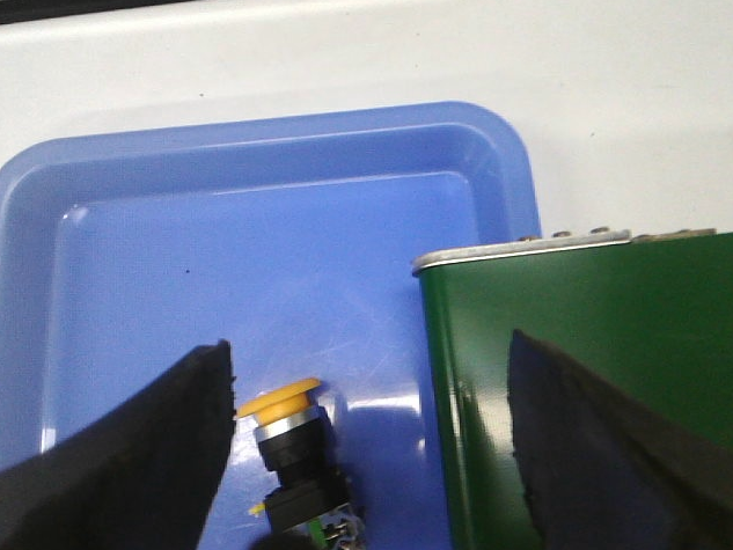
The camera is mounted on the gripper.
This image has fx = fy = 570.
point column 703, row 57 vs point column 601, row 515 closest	point column 601, row 515
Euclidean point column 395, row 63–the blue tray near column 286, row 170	89 millimetres
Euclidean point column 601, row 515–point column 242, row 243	234 millimetres
